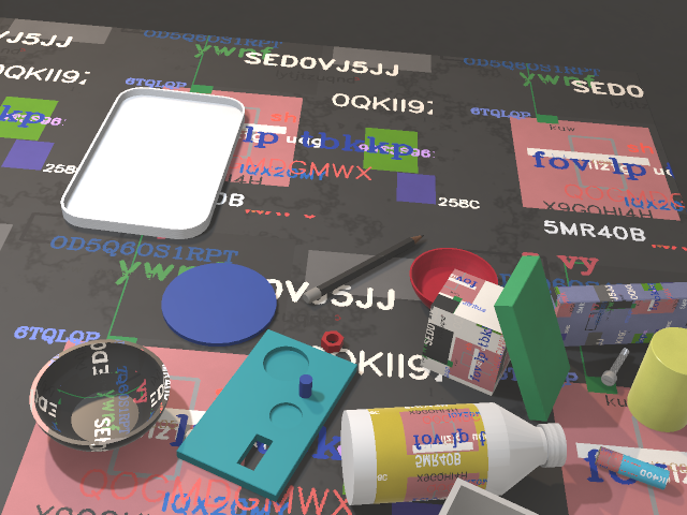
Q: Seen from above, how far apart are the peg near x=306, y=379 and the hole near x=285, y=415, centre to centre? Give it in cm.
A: 2.5
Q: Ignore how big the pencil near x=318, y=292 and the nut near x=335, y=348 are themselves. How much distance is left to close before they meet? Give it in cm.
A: 3.9
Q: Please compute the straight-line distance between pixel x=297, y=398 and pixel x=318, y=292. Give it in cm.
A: 11.5
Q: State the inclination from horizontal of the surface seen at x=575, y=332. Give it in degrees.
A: 90
